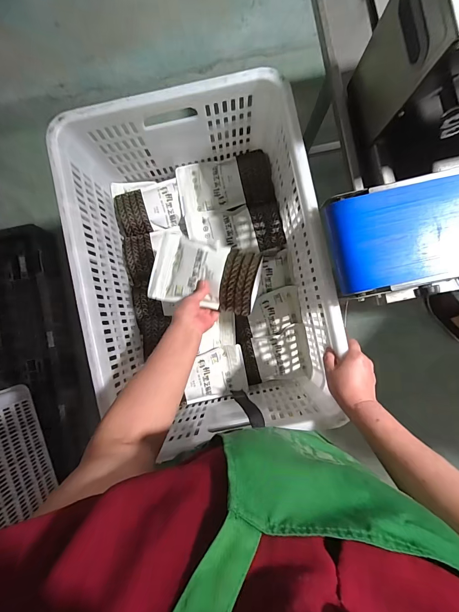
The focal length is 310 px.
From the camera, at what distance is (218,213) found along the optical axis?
2.332 ft

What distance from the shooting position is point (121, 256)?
716 millimetres

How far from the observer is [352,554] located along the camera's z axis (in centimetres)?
19.7

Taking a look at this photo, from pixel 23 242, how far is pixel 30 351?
40.0cm

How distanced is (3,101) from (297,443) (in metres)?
1.600

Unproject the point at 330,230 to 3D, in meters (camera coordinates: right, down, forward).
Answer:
(0.155, -0.116, 0.475)

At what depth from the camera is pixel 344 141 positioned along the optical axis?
560 millimetres

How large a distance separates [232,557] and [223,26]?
1.626m

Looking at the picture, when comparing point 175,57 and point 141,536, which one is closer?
point 141,536

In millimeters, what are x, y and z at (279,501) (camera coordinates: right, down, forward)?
(37, 144, 227)

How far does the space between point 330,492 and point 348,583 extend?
0.065 metres

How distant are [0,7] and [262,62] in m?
1.053

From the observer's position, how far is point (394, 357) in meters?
1.256

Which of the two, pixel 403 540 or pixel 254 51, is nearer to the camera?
pixel 403 540

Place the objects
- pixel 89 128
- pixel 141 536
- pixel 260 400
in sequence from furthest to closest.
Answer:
pixel 260 400
pixel 89 128
pixel 141 536

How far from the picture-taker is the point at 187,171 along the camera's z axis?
0.731 metres

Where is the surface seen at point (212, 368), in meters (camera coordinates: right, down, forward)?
(-0.039, 0.147, 0.719)

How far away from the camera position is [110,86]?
1.189 m

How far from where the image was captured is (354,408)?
44.9 cm

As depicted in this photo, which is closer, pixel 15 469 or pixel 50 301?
pixel 15 469

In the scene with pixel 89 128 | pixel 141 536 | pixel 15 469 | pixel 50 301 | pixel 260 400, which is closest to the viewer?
pixel 141 536

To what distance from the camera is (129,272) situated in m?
0.719

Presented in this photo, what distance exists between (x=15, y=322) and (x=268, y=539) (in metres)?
1.278
